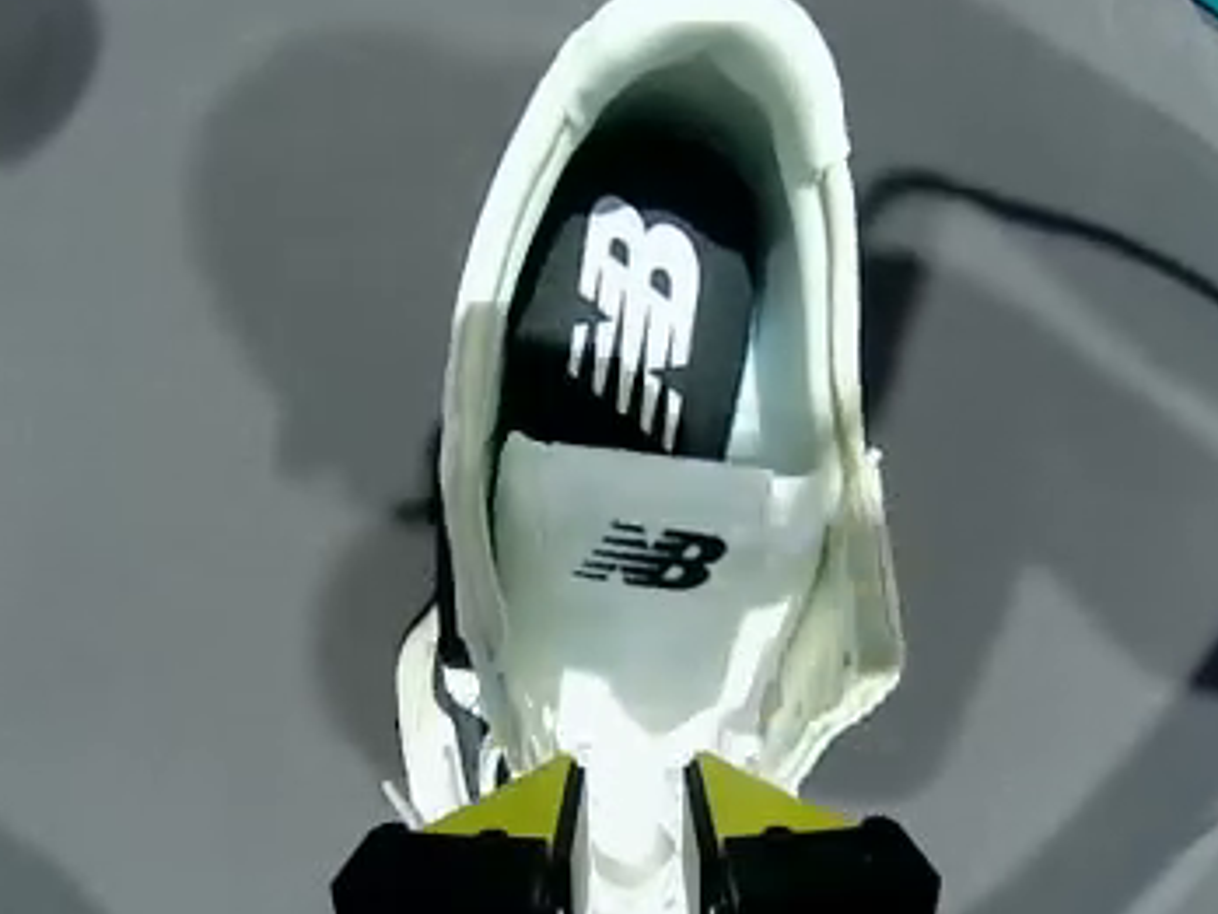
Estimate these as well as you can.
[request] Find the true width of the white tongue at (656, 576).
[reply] 5.0 centimeters
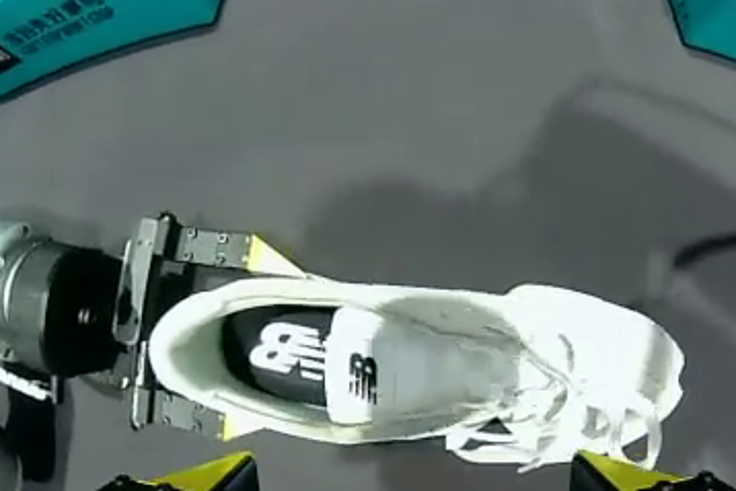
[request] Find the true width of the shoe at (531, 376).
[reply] 6.7 centimeters
